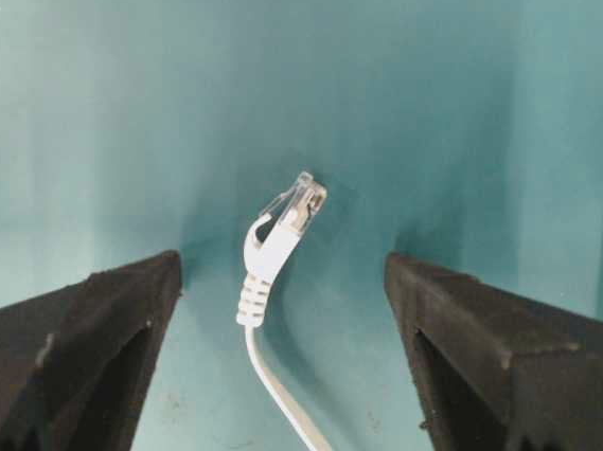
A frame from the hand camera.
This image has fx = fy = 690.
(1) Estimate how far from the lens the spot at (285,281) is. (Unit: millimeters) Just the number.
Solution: 171
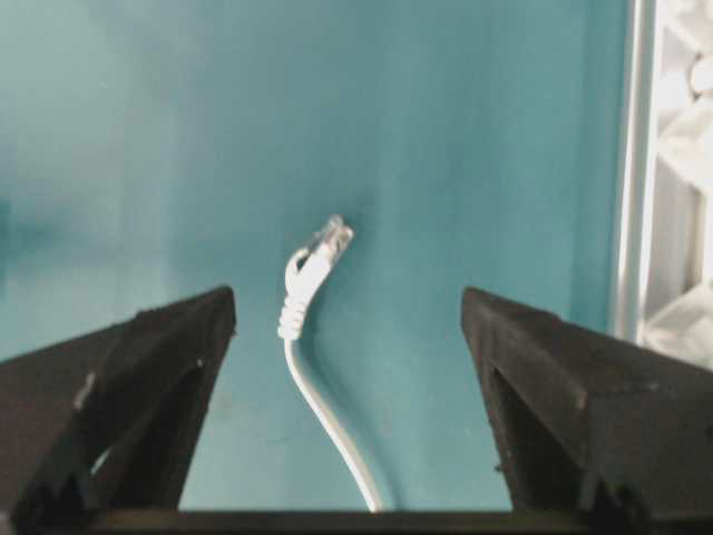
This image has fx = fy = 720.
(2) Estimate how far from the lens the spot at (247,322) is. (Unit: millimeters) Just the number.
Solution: 230
